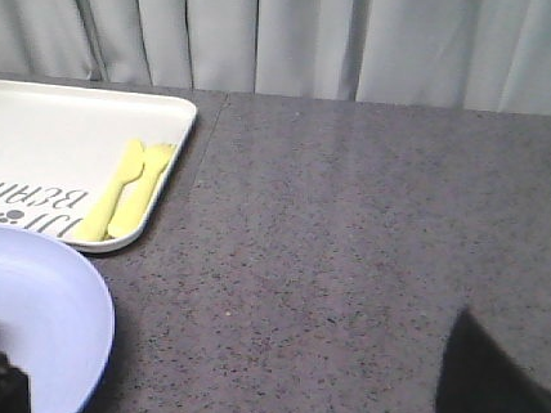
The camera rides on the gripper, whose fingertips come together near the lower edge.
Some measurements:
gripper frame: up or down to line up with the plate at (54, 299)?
down
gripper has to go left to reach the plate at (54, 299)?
yes
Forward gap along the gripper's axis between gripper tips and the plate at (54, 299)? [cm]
26.9
